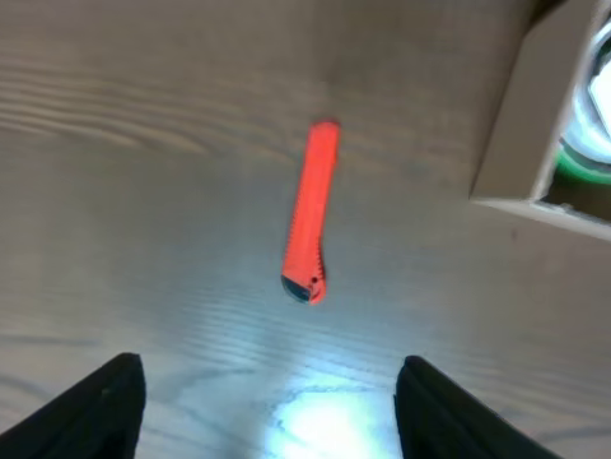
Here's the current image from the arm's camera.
camera range to pixel x=68, y=205 (mm) = 348
pixel x=421, y=413 camera range (mm) = 83
measured depth of pixel x=234, y=346 (mm) = 353
3D dist pixel x=421, y=413 to pixel x=234, y=346 (mm) = 290
camera-to-pixel x=106, y=176 distance (mm) = 344
